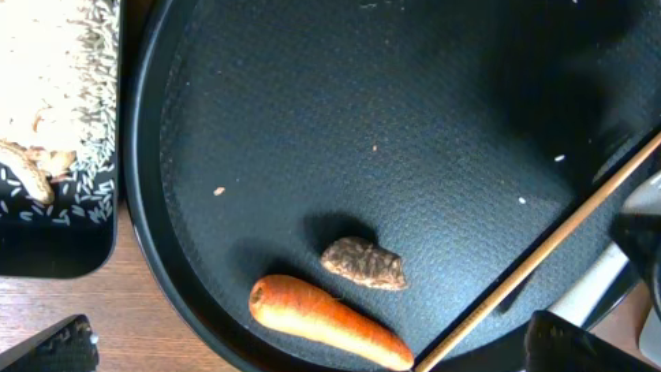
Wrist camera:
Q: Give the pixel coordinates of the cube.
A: No cube in view, so I can't say.
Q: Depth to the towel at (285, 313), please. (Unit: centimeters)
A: I can't find the towel in this picture.
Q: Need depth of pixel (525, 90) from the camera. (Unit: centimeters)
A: Somewhere near 27.7 cm.
